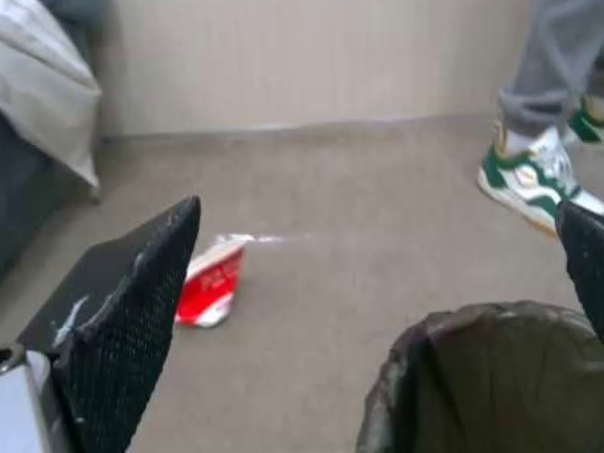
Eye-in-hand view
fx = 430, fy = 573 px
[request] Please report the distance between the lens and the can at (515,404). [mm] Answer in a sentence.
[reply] The range from the camera to the can at (515,404) is 349 millimeters.
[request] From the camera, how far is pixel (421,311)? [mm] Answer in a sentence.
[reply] The distance between the lens and pixel (421,311) is 714 millimeters.
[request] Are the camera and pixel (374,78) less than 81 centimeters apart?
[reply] No
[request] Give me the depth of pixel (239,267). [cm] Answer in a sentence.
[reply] From the viewpoint of this photo, pixel (239,267) is 81.9 centimeters away.
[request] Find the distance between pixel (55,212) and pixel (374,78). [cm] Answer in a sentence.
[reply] The distance from pixel (55,212) to pixel (374,78) is 82.1 centimeters.
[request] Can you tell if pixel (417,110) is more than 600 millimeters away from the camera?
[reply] Yes
